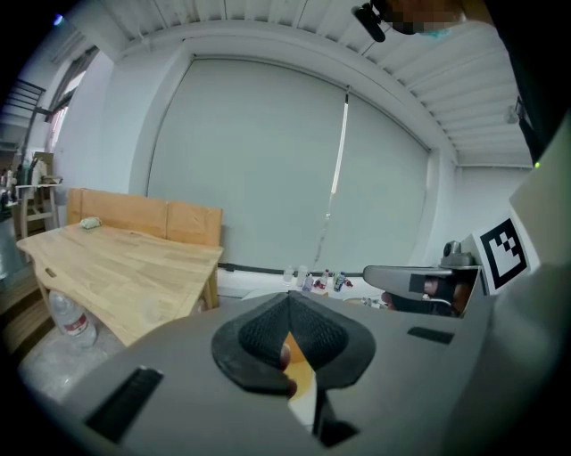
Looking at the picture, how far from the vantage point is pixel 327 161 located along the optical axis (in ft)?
3.888

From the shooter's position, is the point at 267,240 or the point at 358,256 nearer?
the point at 267,240

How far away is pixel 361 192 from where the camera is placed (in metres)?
1.319

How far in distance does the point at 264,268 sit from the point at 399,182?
6.467 feet

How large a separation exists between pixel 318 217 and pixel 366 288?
3.421 feet

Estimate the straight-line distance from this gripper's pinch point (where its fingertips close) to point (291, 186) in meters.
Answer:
1.131

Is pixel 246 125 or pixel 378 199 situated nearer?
pixel 246 125

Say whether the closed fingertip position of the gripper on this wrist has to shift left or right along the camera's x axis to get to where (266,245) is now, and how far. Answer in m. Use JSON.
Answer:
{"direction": "left", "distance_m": 0.194}

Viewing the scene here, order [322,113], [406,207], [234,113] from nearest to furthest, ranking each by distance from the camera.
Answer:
[234,113]
[322,113]
[406,207]

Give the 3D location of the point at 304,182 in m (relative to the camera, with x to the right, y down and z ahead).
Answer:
(0.163, -0.404, 1.179)

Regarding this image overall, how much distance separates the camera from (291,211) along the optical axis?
1.205 meters

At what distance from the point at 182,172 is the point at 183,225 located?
1.655 ft

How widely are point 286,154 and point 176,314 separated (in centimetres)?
125.6

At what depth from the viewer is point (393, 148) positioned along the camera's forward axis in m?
1.311

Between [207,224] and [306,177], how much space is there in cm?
90.7

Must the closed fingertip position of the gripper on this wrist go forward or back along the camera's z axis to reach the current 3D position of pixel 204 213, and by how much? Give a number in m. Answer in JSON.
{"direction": "forward", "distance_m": 0.751}

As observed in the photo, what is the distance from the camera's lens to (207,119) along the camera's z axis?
35.33 inches

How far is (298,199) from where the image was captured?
1.198 meters

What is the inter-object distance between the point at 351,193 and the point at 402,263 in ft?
5.069

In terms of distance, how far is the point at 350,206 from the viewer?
1316mm

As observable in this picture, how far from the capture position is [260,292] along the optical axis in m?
0.831

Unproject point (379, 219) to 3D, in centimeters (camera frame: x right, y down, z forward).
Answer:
(111.6, -8.6, 143.4)

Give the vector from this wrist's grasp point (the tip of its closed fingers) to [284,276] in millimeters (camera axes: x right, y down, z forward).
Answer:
(-31, 413, 1100)

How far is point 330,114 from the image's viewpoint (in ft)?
3.599

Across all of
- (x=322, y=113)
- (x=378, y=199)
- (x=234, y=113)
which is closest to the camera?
(x=234, y=113)

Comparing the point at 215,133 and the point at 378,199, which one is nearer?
the point at 215,133

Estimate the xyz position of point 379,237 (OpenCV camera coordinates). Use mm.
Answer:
(1156, 134, 1485)
